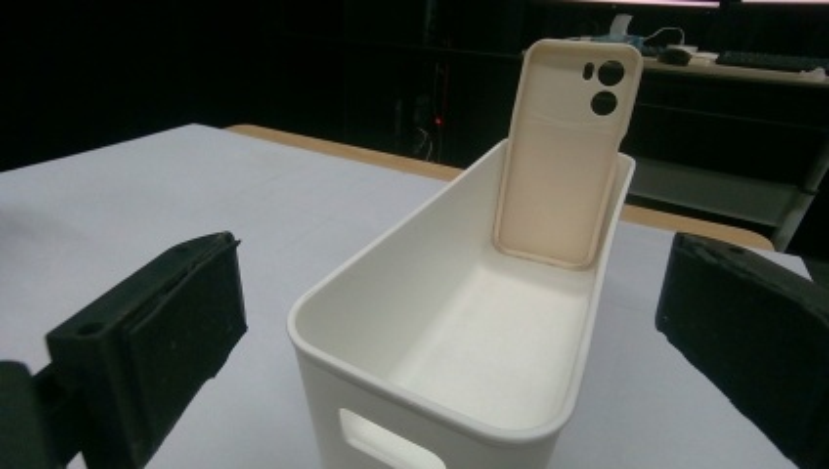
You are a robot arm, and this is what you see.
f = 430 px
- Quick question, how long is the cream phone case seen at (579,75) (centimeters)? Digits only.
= 17.0
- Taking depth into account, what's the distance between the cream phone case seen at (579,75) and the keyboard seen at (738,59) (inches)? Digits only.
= 48.9
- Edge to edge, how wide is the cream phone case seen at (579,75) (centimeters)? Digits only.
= 8.1
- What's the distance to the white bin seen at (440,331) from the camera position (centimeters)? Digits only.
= 28.0
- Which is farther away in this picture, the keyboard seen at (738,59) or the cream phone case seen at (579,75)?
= keyboard
